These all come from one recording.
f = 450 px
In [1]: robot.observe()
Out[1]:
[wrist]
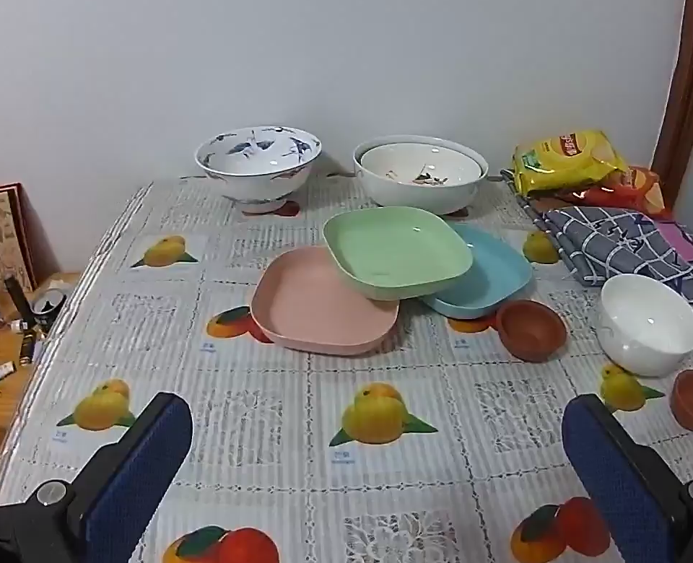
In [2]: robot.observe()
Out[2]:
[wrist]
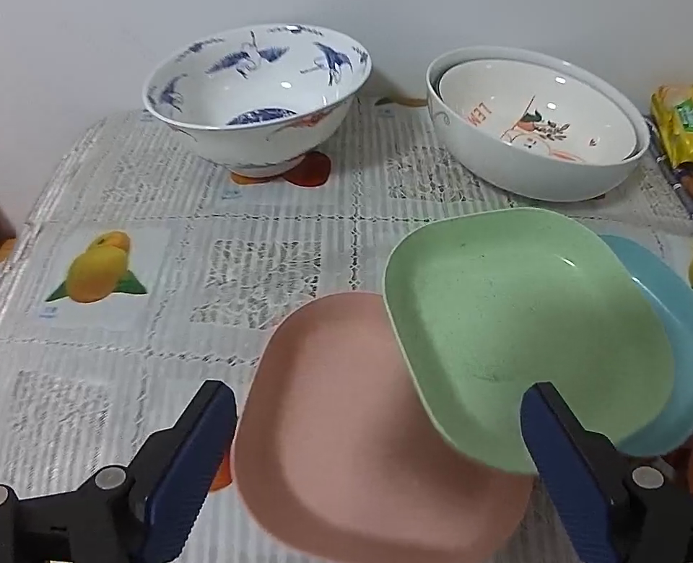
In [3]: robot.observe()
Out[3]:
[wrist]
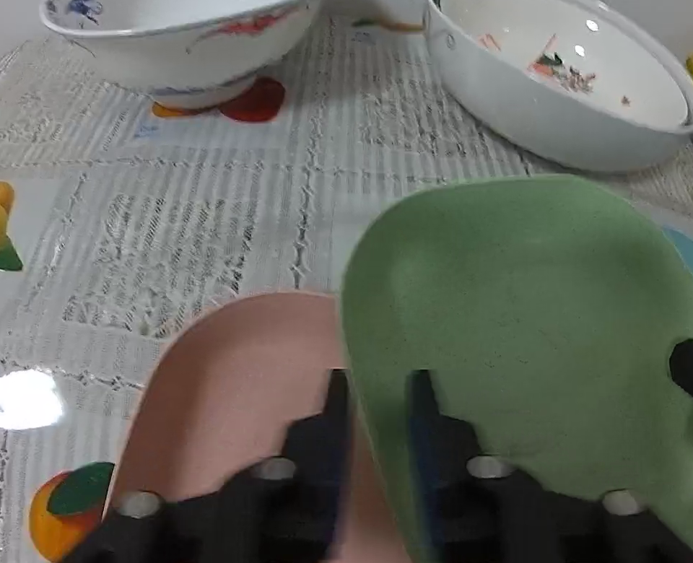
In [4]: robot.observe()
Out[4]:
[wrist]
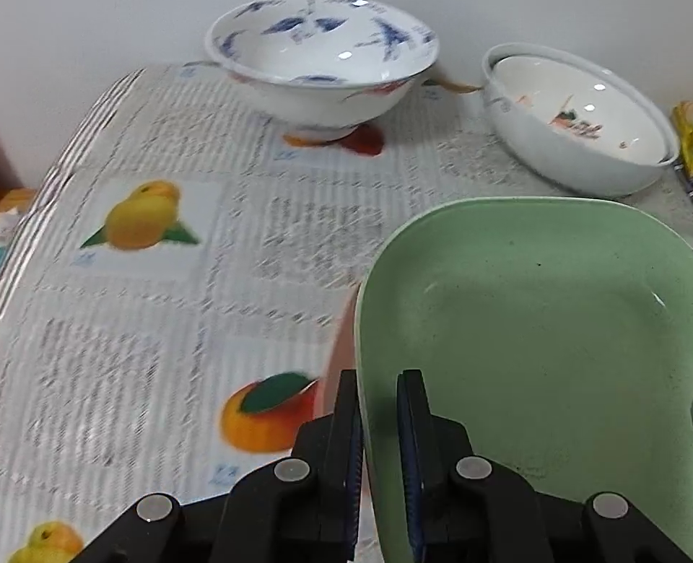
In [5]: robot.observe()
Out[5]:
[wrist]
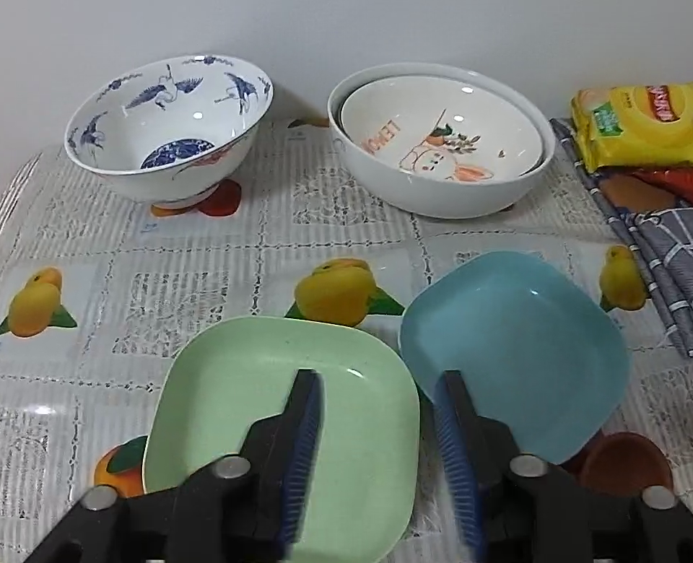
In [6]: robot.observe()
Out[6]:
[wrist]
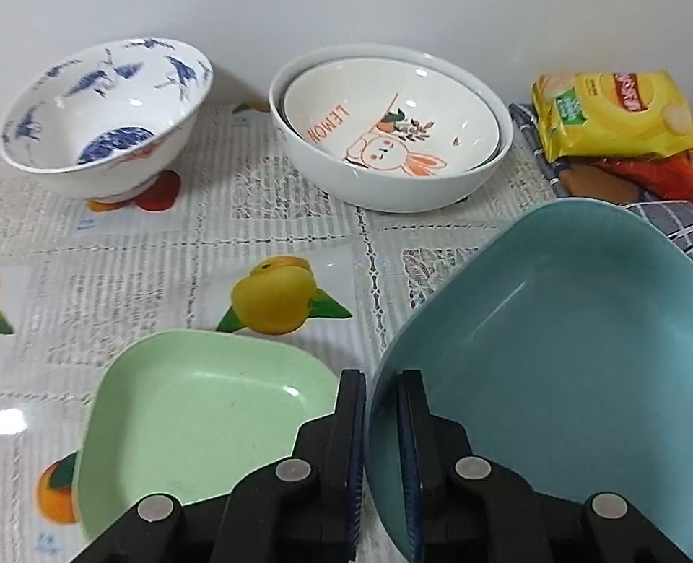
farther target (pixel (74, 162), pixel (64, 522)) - Pixel (74, 162)
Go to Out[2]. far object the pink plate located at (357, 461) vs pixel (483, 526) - The pink plate located at (357, 461)
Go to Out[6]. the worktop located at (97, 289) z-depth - 28 centimeters
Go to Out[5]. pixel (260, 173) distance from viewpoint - 39 centimeters
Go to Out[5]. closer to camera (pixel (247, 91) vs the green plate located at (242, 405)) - The green plate located at (242, 405)
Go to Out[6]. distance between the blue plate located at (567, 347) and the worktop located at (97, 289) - 29 centimeters
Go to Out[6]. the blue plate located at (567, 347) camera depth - 14 centimeters
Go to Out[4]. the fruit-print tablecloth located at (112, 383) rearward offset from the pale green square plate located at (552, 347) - 7 centimeters
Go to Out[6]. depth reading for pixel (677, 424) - 13 centimeters
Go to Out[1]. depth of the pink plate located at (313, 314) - 44 centimeters
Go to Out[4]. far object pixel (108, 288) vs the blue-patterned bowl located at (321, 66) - The blue-patterned bowl located at (321, 66)
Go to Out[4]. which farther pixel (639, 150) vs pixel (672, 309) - Pixel (639, 150)
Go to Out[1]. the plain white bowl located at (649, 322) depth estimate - 40 centimeters
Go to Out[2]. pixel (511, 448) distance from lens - 17 centimeters
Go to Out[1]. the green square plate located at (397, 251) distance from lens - 48 centimeters
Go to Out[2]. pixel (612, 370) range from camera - 20 centimeters
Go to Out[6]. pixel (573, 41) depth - 39 centimeters
